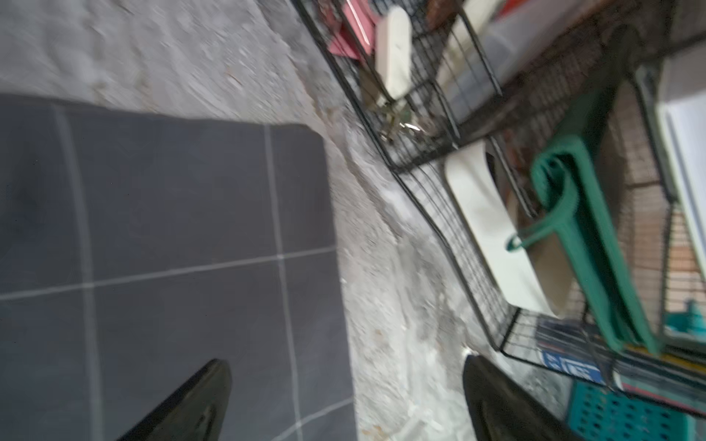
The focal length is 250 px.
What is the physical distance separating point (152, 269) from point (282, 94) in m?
0.134

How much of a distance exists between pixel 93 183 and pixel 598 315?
331mm

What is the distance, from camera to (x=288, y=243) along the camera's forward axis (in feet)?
0.562

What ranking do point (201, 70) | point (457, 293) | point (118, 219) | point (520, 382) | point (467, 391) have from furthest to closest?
1. point (520, 382)
2. point (457, 293)
3. point (201, 70)
4. point (118, 219)
5. point (467, 391)

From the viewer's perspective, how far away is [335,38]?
0.628ft

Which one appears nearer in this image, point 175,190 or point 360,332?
point 175,190

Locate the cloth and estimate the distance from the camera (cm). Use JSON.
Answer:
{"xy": [171, 229], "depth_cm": 13.9}

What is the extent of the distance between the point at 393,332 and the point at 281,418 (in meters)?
0.099

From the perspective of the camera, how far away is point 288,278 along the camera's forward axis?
0.169 metres

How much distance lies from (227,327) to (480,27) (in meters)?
0.265

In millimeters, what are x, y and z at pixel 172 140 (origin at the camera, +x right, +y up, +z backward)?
(-103, 46, -145)

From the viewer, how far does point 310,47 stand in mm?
196

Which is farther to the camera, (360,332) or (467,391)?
(360,332)

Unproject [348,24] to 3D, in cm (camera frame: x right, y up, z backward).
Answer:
(0.0, 13.3, -17.6)

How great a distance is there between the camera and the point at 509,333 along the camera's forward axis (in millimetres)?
275

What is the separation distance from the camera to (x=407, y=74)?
0.191 metres

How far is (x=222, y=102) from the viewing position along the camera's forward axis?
0.526 ft

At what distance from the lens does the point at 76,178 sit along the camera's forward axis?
0.401 ft
